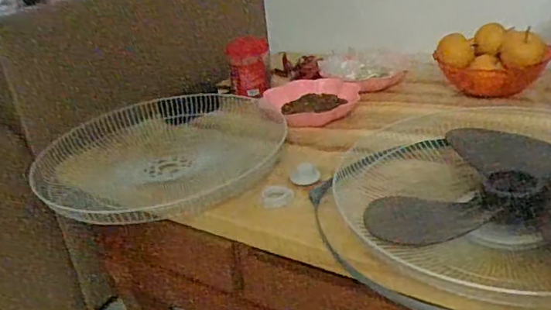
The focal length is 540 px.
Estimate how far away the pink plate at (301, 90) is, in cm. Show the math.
Opposite edges: (262, 98), (360, 91)
Actual span ~ 20.6 cm
Span in the image = sqrt((360 - 262)**2 + (98 - 91)**2) = 98 px
Distance = focal length * actual span / span in the image = 540 * 20.6 / 98 = 113.5 cm
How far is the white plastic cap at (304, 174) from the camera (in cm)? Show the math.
Opposite edges: (290, 174), (320, 174)
Actual span ~ 5.0 cm
Span in the image = 320 - 290 = 30 px
Distance = focal length * actual span / span in the image = 540 * 5.0 / 30 = 90.0 cm
